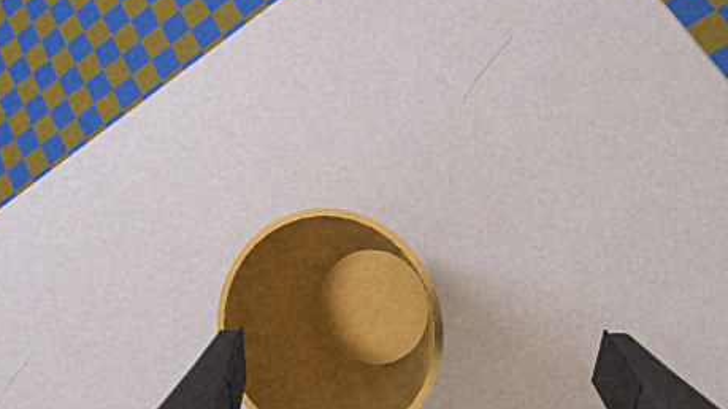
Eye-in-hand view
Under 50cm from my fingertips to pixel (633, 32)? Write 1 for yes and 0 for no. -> 1
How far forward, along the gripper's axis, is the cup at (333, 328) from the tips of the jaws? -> 15.1cm
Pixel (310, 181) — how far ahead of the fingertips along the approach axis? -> 19.8cm
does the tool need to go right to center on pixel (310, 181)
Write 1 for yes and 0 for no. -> 0
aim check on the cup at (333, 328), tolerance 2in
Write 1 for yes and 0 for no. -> 0
